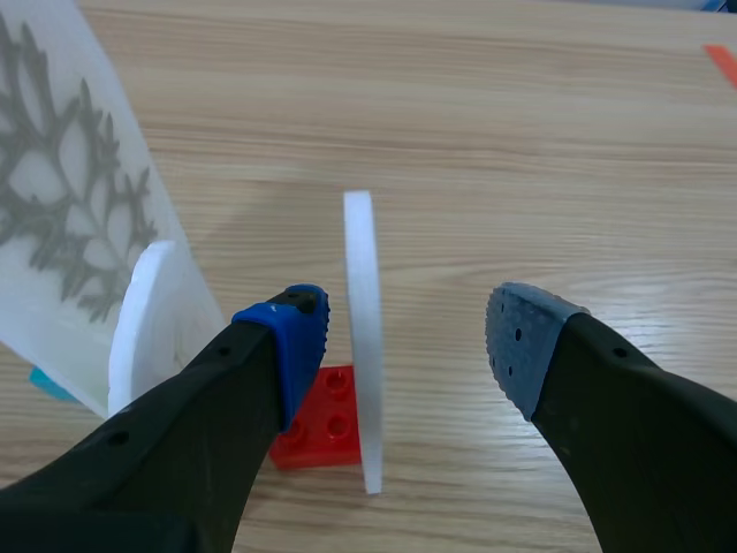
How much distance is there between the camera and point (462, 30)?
35.4cm

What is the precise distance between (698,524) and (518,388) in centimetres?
5.6

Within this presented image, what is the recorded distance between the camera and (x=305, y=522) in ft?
0.502

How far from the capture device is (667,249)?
237 mm

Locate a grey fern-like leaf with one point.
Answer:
(69,219)

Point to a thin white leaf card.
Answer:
[359,346]

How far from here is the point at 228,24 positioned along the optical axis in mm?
335

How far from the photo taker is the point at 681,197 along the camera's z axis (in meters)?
0.261

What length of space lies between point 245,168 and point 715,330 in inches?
9.79

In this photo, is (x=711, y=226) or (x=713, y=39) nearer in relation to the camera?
(x=711, y=226)

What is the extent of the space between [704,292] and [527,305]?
0.531 ft

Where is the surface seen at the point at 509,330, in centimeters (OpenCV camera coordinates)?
(3.9, 1.3, 12.9)

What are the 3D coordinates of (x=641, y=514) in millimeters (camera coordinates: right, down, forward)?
(50, 43, 84)

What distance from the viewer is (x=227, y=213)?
229mm

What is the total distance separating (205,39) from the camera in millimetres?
321

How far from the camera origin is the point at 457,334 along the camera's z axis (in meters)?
0.199

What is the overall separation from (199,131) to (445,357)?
0.193 meters
